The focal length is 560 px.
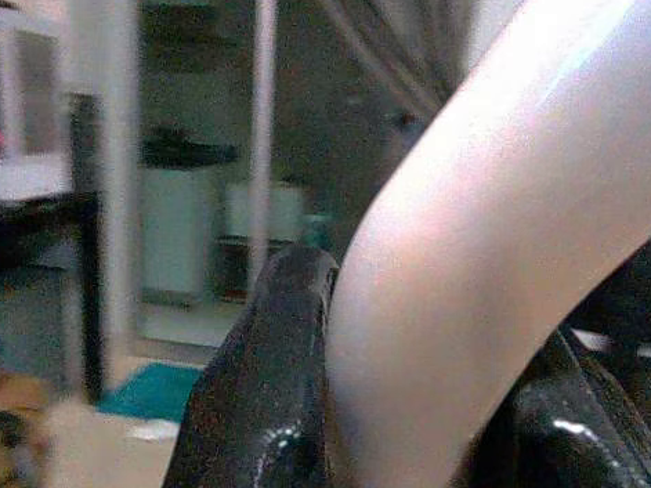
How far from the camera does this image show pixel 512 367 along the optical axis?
0.198 ft

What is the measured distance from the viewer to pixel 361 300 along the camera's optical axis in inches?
2.41

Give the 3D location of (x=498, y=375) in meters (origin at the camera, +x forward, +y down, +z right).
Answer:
(0.061, 0.014, 0.019)

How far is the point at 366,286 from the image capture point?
0.199ft

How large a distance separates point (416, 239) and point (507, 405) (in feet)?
0.07

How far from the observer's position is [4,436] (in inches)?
35.90

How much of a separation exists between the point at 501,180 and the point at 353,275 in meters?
0.02

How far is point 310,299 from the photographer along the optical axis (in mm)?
67

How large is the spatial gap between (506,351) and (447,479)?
0.059 ft

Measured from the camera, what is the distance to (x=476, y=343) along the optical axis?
59 millimetres

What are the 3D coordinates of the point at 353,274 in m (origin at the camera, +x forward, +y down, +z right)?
(0.062, 0.003, 0.003)

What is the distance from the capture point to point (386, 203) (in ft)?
0.20

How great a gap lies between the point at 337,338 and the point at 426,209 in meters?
0.02

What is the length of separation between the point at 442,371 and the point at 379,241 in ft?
0.05

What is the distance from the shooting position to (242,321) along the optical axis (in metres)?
0.07

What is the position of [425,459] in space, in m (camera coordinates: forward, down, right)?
(0.065, 0.025, 0.011)

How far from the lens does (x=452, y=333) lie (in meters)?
0.06
